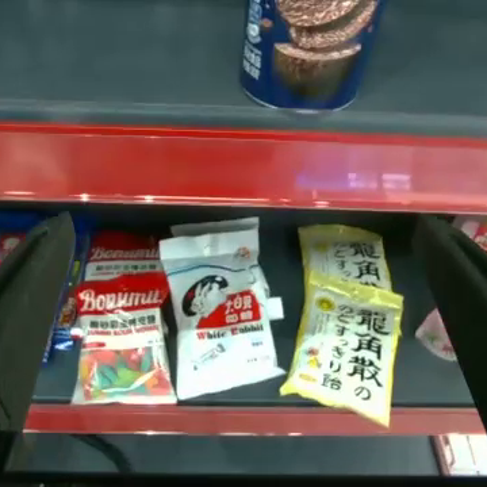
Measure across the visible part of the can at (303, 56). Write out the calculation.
Physical size ≈ 5.9 cm
Edges: (244, 56), (367, 56)
Apparent size = 367 - 244 = 123 px
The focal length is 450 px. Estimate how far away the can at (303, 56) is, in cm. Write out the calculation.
Distance from the camera = focal length × physical size / apparent size = 450 × 5.9 / 123 = 21.6 cm
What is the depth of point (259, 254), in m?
0.697
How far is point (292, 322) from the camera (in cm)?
62.9
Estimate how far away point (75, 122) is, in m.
0.233
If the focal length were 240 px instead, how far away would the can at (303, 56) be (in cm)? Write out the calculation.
Distance from the camera = focal length × physical size / apparent size = 240 × 5.9 / 123 = 11.5 cm
